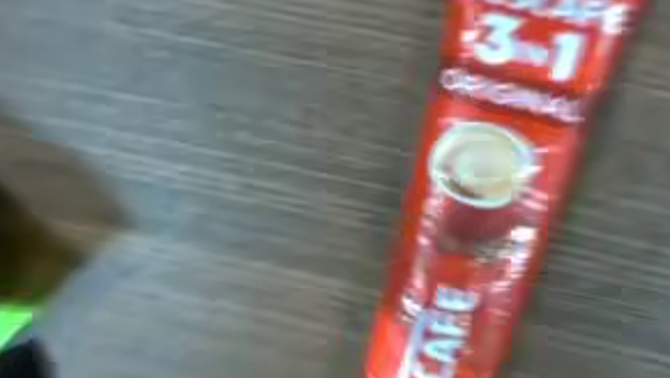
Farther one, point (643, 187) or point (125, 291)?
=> point (125, 291)
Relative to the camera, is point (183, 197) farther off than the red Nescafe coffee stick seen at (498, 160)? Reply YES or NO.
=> YES
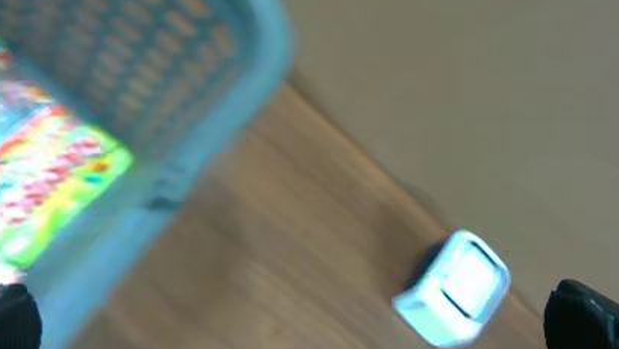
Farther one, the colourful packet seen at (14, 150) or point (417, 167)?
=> point (417, 167)
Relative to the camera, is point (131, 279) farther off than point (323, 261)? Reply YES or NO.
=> NO
